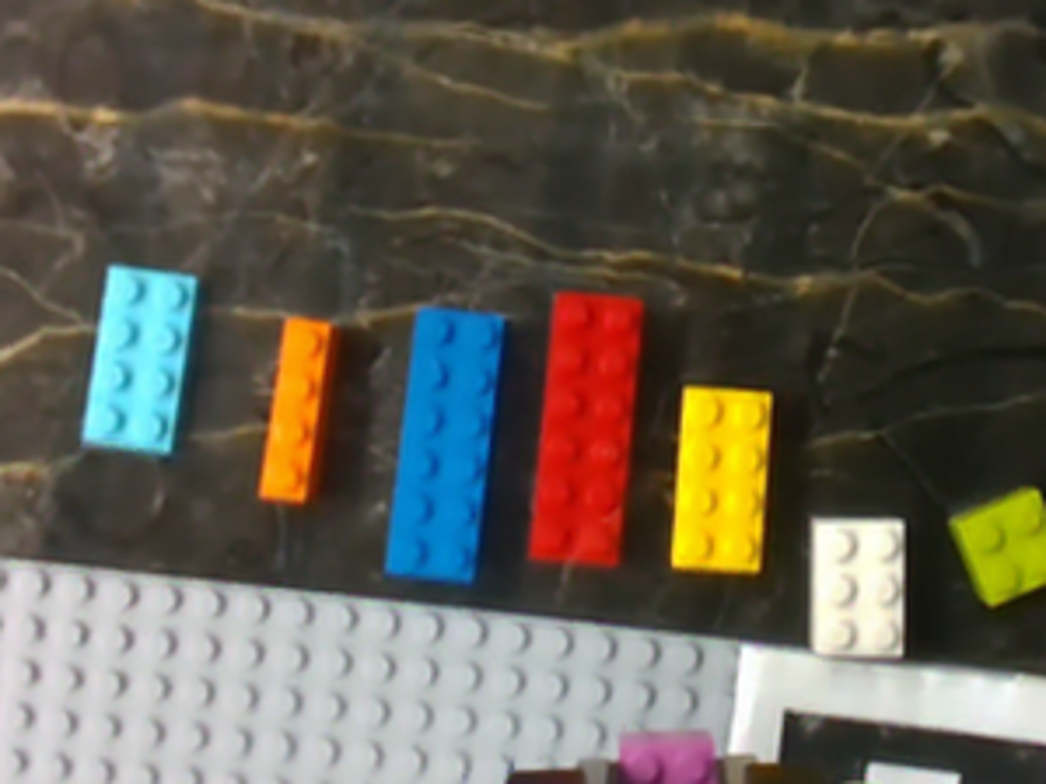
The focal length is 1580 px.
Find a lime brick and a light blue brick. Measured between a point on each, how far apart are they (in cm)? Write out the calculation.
Lime brick: at (1012, 551), depth ≈ 28.6 cm
Light blue brick: at (145, 365), depth ≈ 29.0 cm
Offset in the image plane ≈ 16.2 cm
Depth offset = 29.0 − 28.6 = 0.4 cm
Total distance = √(offset in the image plane² + depth offset²) = √(16.2² + 0.4²) = 16.2 cm
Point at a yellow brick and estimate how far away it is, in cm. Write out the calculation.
Pixel: (725, 481)
Edges: (715, 570), (727, 389)
Span in the image = √((727 − 715)² + (570 − 389)²) = 181 px
Real span ≈ 3.3 cm
Distance = focal length × real span / span in the image = 1580 × 3.3 / 181 = 28.8 cm
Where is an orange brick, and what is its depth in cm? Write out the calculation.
Pixel: (295, 411)
Edges: (284, 501), (312, 321)
Span in the image = √((312 − 284)² + (501 − 321)²) = 182 px
Real span ≈ 3.3 cm
Distance = focal length × real span / span in the image = 1580 × 3.3 / 182 = 28.6 cm
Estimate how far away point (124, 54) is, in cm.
29.6
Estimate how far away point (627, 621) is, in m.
0.293
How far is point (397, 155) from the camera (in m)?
0.296
